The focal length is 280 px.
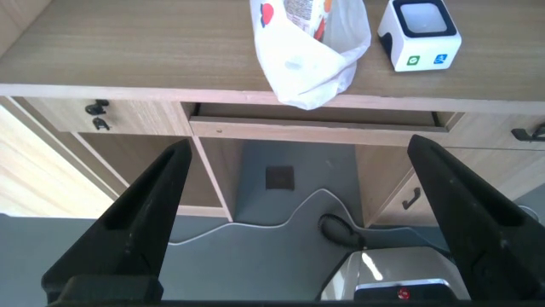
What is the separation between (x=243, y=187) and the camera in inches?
42.71

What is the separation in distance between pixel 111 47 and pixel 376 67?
1.492 feet

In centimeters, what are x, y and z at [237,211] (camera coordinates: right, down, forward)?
(-12.1, 20.1, 103.3)

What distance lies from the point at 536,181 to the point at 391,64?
0.495m

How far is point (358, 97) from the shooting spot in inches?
16.70

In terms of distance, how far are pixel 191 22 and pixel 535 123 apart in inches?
24.73

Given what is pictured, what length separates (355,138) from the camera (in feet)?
1.735

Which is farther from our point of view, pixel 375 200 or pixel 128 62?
pixel 375 200

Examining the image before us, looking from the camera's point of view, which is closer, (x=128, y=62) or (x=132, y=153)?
(x=128, y=62)

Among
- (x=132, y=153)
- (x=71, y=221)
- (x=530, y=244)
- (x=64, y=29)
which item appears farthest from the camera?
(x=71, y=221)

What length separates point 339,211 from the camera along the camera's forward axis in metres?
1.027

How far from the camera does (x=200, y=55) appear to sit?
1.559 ft

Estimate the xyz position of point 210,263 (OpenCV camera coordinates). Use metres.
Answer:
(-0.199, 0.356, 0.940)

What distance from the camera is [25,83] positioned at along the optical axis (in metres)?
0.443

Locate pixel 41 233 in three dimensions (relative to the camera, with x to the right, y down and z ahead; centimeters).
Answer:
(-82.2, 27.3, 100.2)

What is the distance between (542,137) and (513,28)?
0.207 meters

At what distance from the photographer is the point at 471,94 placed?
418 millimetres

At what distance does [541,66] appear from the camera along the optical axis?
0.451 metres

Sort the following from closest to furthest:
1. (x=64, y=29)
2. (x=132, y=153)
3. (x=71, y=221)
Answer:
(x=64, y=29) < (x=132, y=153) < (x=71, y=221)

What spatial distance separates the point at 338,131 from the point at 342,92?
0.352 feet

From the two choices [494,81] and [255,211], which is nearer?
[494,81]

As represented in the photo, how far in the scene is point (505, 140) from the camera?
1.663ft

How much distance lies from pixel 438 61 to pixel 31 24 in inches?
28.44
